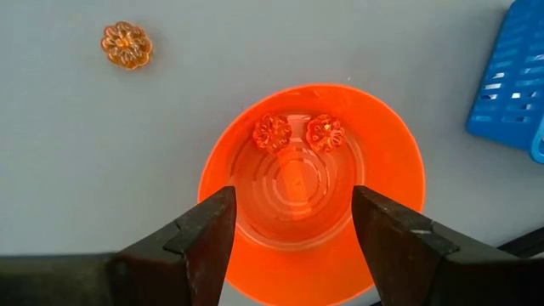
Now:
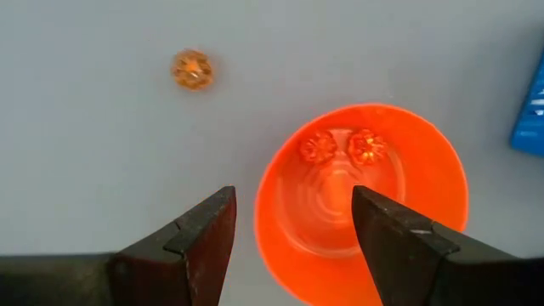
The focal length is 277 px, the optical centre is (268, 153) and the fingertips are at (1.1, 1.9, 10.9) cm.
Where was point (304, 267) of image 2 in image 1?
[259, 262]
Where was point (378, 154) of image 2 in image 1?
[336, 140]
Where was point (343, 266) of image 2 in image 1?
[302, 259]
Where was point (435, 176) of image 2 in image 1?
[393, 162]
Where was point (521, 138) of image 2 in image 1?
[476, 123]
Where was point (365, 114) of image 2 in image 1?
[321, 96]
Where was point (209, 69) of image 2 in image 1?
[146, 45]
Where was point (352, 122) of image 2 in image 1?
[308, 106]
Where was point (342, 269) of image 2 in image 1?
[300, 262]
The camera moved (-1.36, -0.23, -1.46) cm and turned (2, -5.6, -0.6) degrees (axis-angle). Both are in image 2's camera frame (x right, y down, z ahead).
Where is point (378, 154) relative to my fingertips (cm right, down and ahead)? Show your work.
Match in image 1: (336, 140)
Lens distortion: small, but there's too little parallax to triangulate reliably
Depth by eye ≈ 18.0 cm
Right of the camera = (x - centre x) * depth / focal length = (378 - 268) * 18.0 / 277 = 7.1 cm
Down from the camera = (y - centre y) * depth / focal length = (154 - 153) * 18.0 / 277 = 0.1 cm
Offset = (right, down, depth) - fingertips = (7.1, 0.1, 18.0) - (1.1, 1.9, 10.9) = (6.0, -1.8, 7.1) cm
If I closed now, would that point be between the fingertips? no
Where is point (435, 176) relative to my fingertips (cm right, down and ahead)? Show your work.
Match in image 1: (393, 162)
Lens distortion: small
With the camera's turn undone = (393, 162) rotated by (-2, 5.6, 0.6) degrees = (427, 174)
Parallax in x = 427 - 435 = -8 px, too small to triangulate
Depth by eye ≈ 16.1 cm
Right of the camera = (x - centre x) * depth / focal length = (435 - 268) * 16.1 / 277 = 9.7 cm
Down from the camera = (y - centre y) * depth / focal length = (176 - 153) * 16.1 / 277 = 1.3 cm
Offset = (right, down, depth) - fingertips = (9.7, 1.3, 16.1) - (1.1, 1.9, 10.9) = (8.6, -0.6, 5.2) cm
If I closed now, would that point be between the fingertips? no
